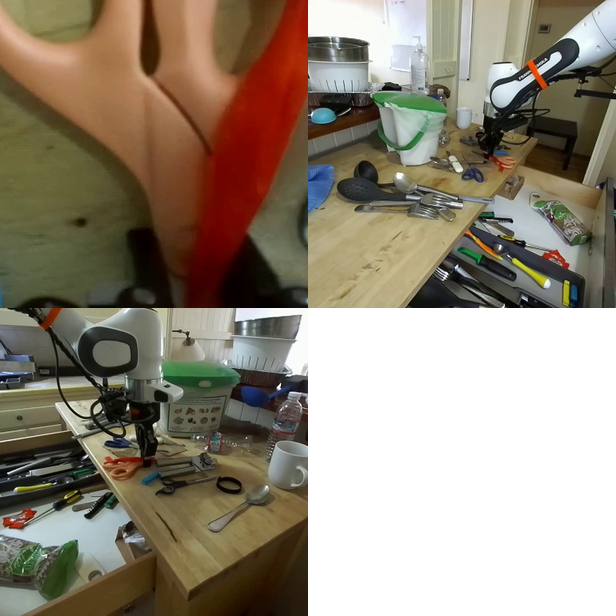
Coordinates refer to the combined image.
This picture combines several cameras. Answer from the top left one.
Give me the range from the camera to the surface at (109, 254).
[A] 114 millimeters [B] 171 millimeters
B
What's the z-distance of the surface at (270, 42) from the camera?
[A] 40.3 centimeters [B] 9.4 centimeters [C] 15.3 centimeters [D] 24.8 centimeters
C
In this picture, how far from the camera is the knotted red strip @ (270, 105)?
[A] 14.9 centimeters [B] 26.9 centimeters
A
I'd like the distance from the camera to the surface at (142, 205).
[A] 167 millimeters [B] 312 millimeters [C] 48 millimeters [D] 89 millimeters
A
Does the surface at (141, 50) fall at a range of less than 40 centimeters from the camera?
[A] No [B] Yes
B
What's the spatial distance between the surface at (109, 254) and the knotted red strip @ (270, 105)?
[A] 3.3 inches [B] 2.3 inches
B
